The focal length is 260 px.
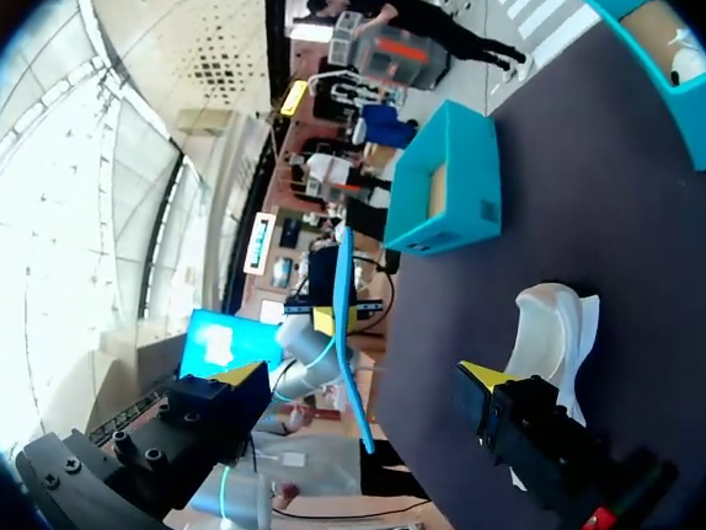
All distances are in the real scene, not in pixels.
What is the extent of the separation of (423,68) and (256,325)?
10.920 ft

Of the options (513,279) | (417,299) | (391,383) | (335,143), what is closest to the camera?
(513,279)

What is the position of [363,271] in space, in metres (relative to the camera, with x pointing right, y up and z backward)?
(0.158, -0.093, -3.929)

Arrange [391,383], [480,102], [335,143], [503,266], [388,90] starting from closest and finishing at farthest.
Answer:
[503,266] < [391,383] < [480,102] < [388,90] < [335,143]

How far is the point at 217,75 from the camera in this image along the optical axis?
4.287m

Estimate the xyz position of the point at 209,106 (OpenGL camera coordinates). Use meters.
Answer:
(-3.853, 4.241, -5.188)

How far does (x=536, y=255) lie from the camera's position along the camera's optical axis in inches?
13.91

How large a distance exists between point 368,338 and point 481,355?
105.87 inches

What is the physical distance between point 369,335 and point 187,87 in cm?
674.4

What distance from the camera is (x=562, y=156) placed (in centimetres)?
29.6

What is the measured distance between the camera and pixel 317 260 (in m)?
0.365

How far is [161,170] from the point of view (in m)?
4.514

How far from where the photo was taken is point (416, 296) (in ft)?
2.662

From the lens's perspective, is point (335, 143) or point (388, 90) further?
point (335, 143)

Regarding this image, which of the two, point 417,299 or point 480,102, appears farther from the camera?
point 480,102

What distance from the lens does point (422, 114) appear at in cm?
318.1

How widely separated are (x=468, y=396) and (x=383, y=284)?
3408 millimetres

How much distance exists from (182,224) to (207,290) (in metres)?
1.804

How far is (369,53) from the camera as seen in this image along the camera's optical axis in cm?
237.1

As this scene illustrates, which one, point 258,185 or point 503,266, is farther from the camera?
point 258,185

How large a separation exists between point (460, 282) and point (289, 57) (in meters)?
7.214

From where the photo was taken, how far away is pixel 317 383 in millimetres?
531

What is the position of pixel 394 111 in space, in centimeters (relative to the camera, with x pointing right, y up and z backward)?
(57.2, 222.4, -324.3)
